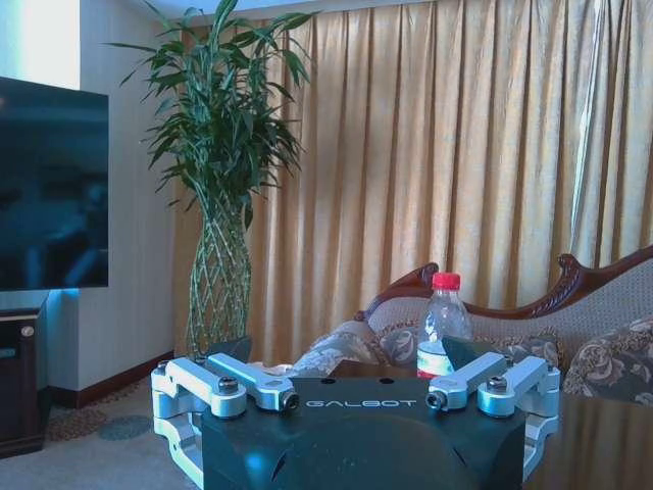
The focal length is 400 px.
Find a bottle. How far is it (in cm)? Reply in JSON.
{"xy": [445, 316], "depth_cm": 47.3}
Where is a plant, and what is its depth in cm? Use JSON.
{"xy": [228, 138], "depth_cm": 187.4}
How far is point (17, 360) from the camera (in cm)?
173.3
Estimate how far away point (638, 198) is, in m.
2.091
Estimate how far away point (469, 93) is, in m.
2.276
